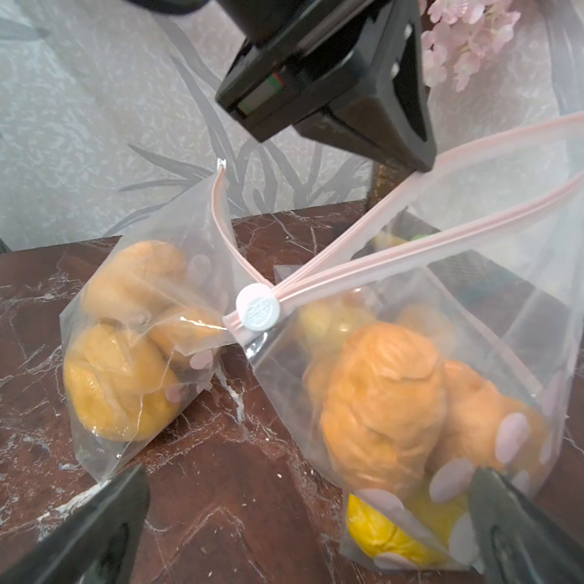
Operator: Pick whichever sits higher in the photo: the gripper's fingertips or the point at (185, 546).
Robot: the gripper's fingertips
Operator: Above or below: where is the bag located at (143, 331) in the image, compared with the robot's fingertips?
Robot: above
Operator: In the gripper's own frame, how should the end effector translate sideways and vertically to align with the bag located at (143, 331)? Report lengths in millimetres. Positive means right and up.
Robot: [-107, -27]
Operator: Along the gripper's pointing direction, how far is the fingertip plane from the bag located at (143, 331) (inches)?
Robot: 4.6
